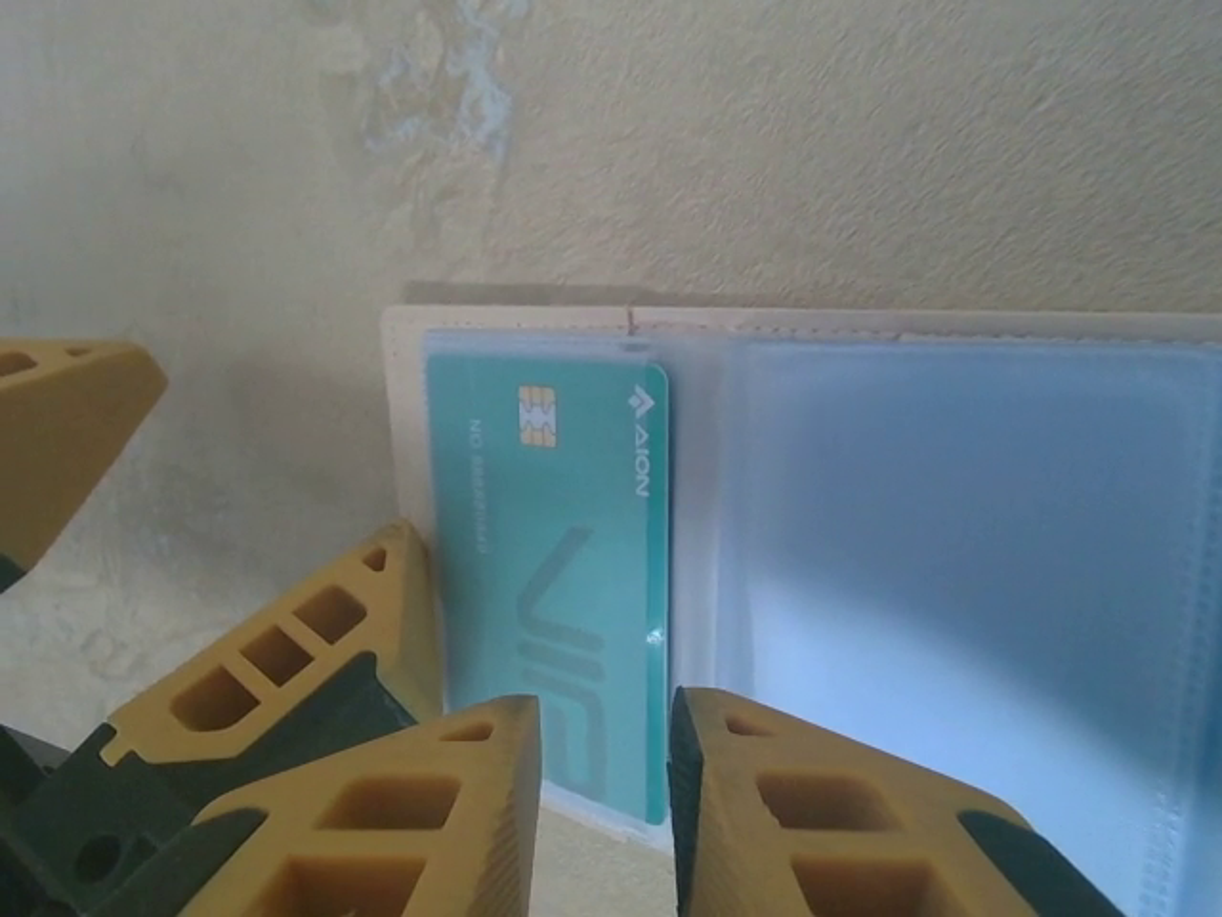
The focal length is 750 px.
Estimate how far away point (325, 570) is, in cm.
14.0
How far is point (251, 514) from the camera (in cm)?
20.9
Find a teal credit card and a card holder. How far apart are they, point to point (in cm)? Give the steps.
Teal credit card: pixel (548, 447), depth ~ 14.2 cm
Card holder: pixel (944, 545), depth ~ 10.8 cm
Gap across the image ~ 6.1 cm
Depth gap = 14.2 - 10.8 = 3.4 cm
Straight-line distance = sqrt(gap across the image**2 + depth gap**2) = sqrt(6.1**2 + 3.4**2) = 7.0 cm
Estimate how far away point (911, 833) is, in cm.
6.1
